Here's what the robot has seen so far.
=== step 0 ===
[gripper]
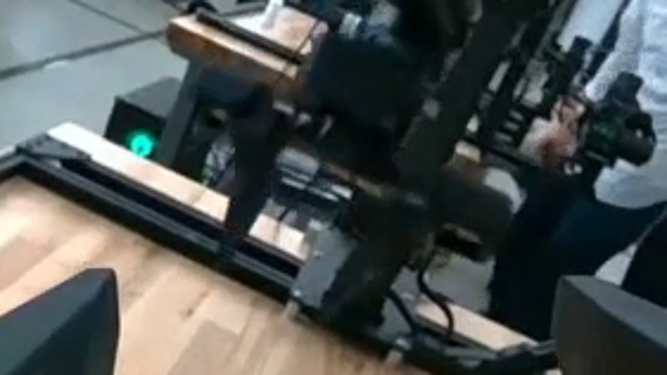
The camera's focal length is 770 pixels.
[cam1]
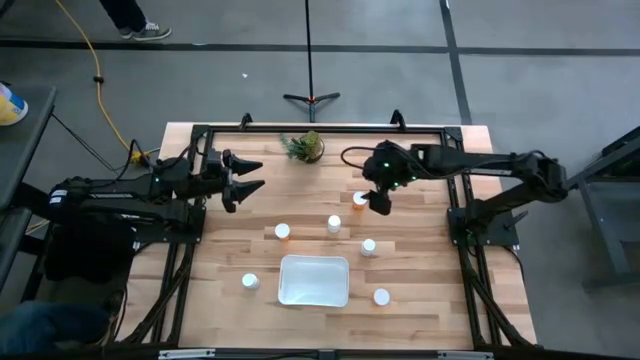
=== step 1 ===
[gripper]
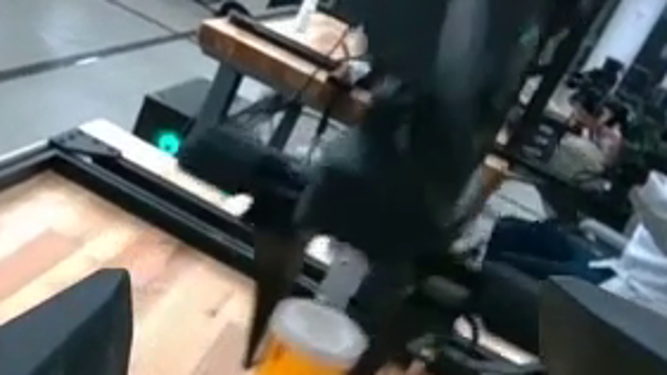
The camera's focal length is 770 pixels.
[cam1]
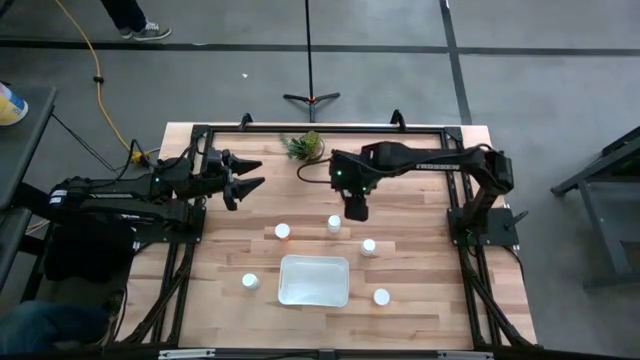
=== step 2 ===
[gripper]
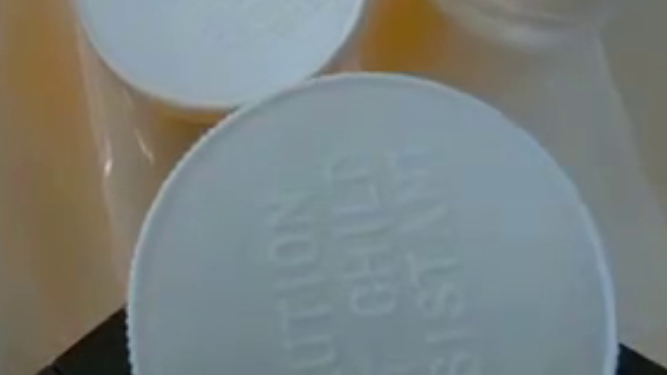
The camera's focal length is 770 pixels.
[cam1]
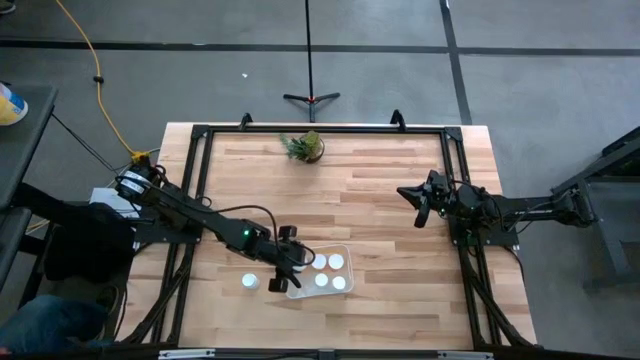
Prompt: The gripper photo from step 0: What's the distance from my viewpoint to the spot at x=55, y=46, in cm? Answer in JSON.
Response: {"value_cm": 390}

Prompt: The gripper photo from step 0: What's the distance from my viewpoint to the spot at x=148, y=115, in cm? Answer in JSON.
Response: {"value_cm": 234}

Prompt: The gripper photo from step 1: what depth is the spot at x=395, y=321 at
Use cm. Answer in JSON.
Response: {"value_cm": 36}

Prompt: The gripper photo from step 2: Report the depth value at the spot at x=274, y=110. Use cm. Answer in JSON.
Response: {"value_cm": 8}

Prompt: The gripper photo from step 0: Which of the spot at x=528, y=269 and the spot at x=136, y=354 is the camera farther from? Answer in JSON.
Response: {"value": "spot at x=528, y=269"}

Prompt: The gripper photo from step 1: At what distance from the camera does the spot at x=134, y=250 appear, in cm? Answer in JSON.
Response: {"value_cm": 72}

